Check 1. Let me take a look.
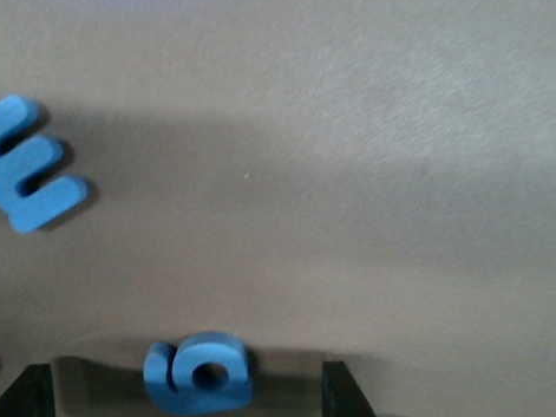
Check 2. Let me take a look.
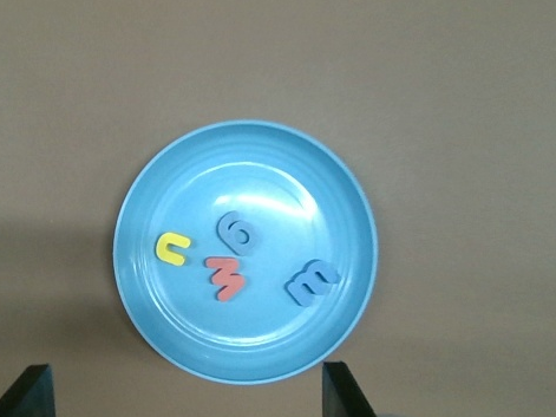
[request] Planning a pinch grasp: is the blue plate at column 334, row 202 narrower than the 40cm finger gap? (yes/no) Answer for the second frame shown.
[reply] Yes.
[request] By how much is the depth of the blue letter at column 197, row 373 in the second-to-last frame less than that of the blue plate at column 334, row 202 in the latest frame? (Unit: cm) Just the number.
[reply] 21.3
